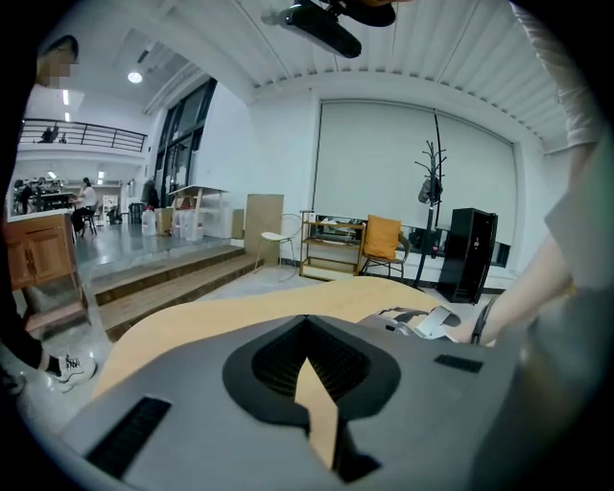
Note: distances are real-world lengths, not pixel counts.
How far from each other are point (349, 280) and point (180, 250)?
187.9cm

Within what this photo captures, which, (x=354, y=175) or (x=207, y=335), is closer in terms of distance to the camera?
(x=207, y=335)

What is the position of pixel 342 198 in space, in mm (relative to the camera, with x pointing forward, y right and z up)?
(1942, 510, 621)

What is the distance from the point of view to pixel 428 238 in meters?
1.350

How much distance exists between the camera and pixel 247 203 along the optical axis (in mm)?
2136

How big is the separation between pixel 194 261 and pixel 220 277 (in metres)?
0.382

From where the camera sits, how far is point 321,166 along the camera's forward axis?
194.8 cm

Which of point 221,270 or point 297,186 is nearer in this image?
point 221,270

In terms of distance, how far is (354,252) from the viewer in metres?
1.891

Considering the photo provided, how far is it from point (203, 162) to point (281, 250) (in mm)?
2411

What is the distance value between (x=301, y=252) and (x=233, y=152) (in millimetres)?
2091

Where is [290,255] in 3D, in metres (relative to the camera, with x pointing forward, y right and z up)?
(2.085, -0.220, -0.177)

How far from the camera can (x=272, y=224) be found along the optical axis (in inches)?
81.28

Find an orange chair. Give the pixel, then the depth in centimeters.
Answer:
(385,240), 153.3 centimeters

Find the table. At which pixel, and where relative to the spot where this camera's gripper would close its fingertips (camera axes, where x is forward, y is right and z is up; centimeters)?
(193, 325), offset (17.5, -29.2, -15.6)

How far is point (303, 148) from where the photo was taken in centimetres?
181.8

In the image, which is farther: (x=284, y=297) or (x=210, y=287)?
(x=210, y=287)

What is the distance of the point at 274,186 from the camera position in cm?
200.6

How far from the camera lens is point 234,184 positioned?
218.9cm
